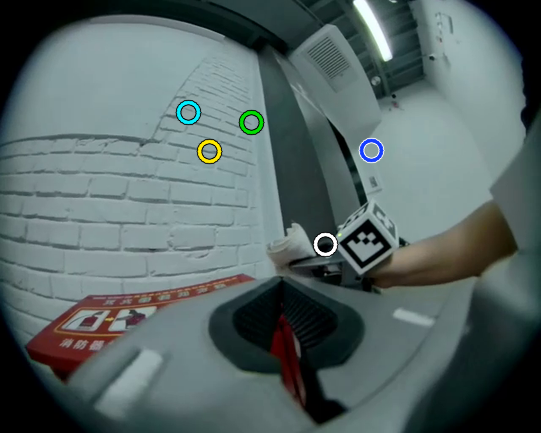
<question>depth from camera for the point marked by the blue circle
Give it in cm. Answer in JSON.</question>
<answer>{"answer_cm": 221.5}</answer>
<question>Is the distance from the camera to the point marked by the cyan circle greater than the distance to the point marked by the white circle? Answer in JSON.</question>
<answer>{"answer": true}</answer>
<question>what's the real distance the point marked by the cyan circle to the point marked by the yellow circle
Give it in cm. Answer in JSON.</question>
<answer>{"answer_cm": 20.0}</answer>
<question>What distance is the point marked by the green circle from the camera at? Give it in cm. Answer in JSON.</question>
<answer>{"answer_cm": 55.8}</answer>
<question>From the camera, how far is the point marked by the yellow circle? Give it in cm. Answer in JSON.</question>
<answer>{"answer_cm": 38.4}</answer>
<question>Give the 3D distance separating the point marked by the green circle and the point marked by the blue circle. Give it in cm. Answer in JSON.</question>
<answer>{"answer_cm": 293.3}</answer>
